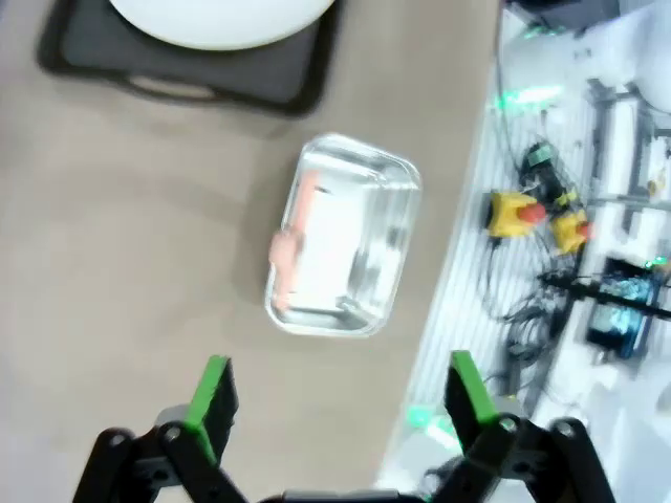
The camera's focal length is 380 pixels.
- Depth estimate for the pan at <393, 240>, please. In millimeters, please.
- 393 mm.
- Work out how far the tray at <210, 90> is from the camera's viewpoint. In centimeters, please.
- 33 cm.
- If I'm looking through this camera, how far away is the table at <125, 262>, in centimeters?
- 33 cm.
